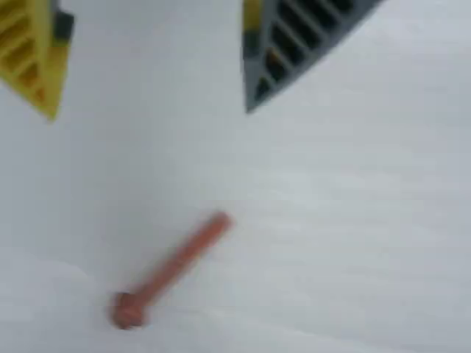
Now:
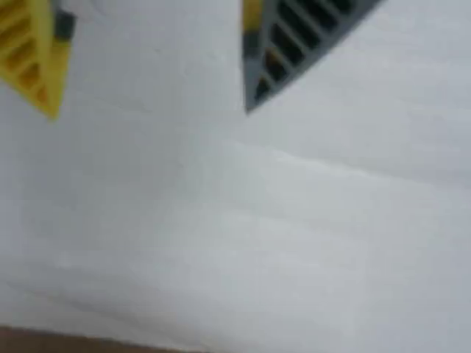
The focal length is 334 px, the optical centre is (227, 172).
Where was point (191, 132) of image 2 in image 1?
[177, 96]
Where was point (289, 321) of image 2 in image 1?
[242, 203]
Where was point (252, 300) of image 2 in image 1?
[219, 193]
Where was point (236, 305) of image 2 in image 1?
[210, 197]
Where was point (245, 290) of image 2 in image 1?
[215, 188]
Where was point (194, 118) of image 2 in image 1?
[179, 87]
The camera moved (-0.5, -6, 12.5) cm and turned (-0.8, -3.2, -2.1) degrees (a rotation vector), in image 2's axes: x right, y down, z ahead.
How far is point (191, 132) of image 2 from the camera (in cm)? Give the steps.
In image 1: (177, 96)
Lens distortion: small
Corrected for the turn = (177, 96) rotated by (0.8, 3.2, 2.1) degrees = (199, 90)
Shift in y = 90 - 132 = -42 px
Pixels from centre = 90 - 172 = -82 px
Depth = (focal length * move down - pixels from centre * move ahead) / shift = (334 * (-6) - (-82) * 12.5) / (-42) = (-2004 - (-1025)) / (-42) = -979 / (-42) = 23.3 cm
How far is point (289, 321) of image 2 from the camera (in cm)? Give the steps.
In image 1: (242, 203)
Lens distortion: small
Corrected for the turn = (242, 203) rotated by (0.8, 3.2, 2.1) degrees = (260, 199)
Shift in y = 199 - 321 = -122 px
Pixels from centre = 199 - 172 = 27 px
Depth = (focal length * move down - pixels from centre * move ahead) / shift = (334 * (-6) - 27 * 12.5) / (-122) = (-2004 - 337.5) / (-122) = -2341.5 / (-122) = 19.2 cm
